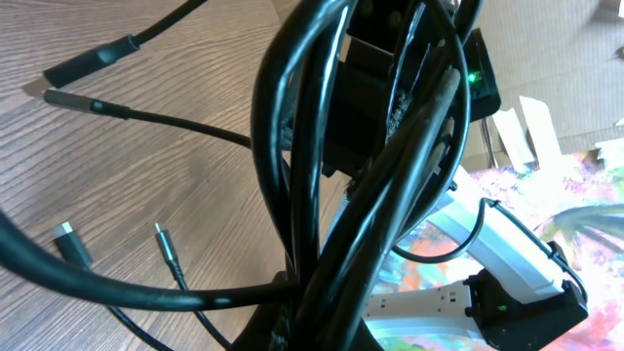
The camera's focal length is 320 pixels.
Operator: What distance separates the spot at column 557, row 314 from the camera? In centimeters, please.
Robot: 34.7
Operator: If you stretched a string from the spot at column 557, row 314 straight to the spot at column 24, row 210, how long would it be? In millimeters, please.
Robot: 569
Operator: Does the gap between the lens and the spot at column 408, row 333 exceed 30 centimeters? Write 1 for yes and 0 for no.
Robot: 1
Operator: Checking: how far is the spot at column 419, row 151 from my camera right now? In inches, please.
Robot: 3.0
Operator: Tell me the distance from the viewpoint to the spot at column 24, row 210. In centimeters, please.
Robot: 31.0
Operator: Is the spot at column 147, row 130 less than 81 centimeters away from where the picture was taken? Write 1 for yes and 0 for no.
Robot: 1
